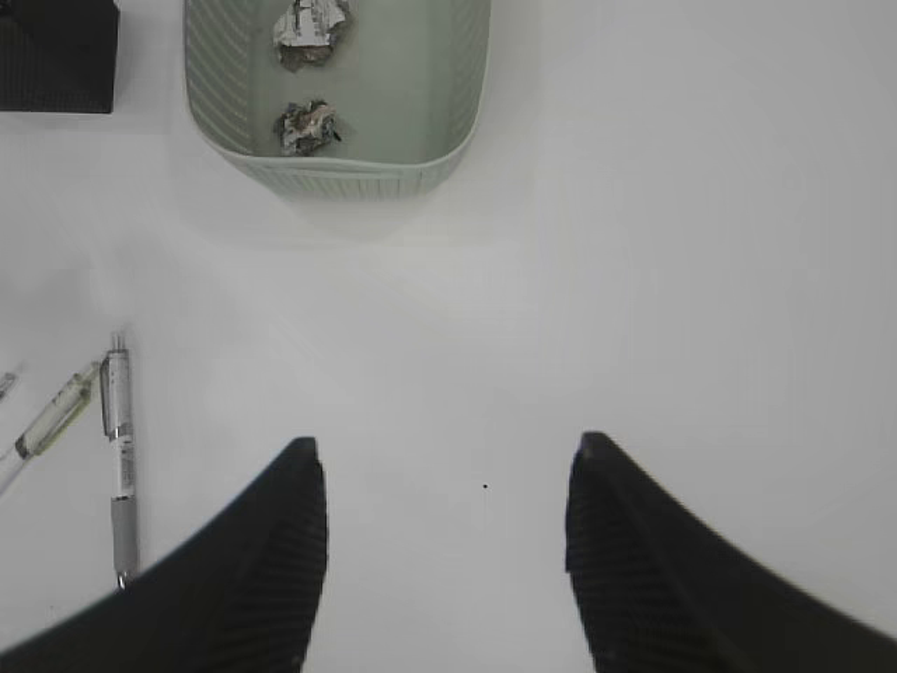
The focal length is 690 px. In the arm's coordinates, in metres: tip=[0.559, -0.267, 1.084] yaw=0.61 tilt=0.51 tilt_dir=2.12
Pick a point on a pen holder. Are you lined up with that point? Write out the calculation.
Pen holder: at (58, 42)
Spot straight below the gripper: (420, 390)
Gap right in the image: about -0.194 m
Gap up in the image: about 0.190 m
Image right, in the arm's axes = (cos(yaw), sin(yaw)) = (cos(0.61), sin(0.61)) = (0.820, 0.573)
Image up, in the arm's axes = (-sin(yaw), cos(yaw)) = (-0.573, 0.820)
Move = gap right * image right + gap up * image up = -0.194 * (0.820, 0.573) + 0.190 * (-0.573, 0.820) = (-0.268, 0.045) m
Target = tip + move = (0.559, -0.267) + (-0.268, 0.045) = (0.291, -0.222) m
Length of the move = sqrt((-0.268)^2 + 0.045^2) = 0.272 m
Lined up (within 0.02 m)? 0.272 >= 0.02, so no
